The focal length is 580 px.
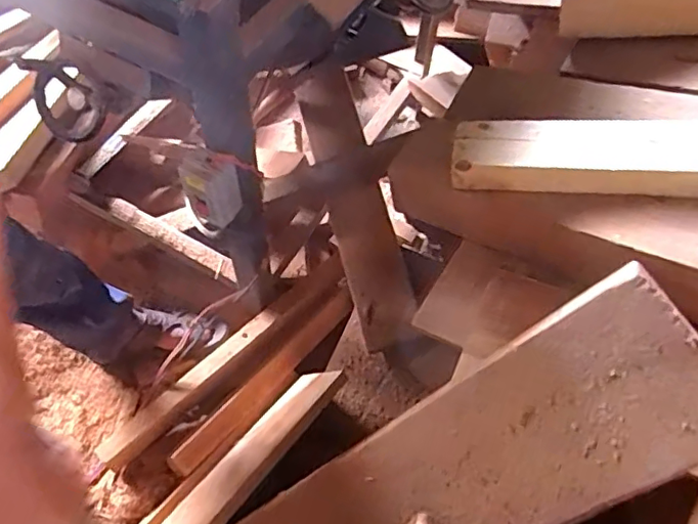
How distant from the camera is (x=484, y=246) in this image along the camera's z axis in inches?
28.94

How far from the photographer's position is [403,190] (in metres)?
0.75

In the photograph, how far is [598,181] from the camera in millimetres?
628

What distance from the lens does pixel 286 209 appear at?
3.719 feet

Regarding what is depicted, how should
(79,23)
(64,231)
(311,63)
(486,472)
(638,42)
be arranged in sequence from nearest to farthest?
1. (486,472)
2. (79,23)
3. (638,42)
4. (311,63)
5. (64,231)

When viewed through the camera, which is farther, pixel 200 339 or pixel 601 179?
pixel 200 339

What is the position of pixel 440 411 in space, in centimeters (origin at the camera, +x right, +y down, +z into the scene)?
(9.7, 15.8, 60.8)

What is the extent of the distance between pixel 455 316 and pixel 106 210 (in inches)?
29.72

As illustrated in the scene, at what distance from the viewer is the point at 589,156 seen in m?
0.63

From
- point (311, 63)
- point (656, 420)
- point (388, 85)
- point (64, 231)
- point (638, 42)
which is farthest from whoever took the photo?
point (388, 85)

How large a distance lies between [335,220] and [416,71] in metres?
0.52

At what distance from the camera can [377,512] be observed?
65.6 cm

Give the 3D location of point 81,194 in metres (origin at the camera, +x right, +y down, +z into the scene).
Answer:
(-0.531, -0.133, 1.142)

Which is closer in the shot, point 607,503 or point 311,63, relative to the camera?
point 607,503

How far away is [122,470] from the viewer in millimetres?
952

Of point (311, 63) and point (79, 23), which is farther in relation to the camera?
point (311, 63)

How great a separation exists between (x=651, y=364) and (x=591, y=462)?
10.8 cm

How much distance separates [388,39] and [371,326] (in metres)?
0.49

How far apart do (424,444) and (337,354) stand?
0.45 meters

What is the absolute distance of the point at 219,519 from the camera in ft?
2.64

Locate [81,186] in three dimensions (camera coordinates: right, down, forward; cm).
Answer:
(-53.0, -14.9, 113.9)

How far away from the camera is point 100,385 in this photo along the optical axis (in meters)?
1.07

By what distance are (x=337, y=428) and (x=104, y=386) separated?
45.6 cm
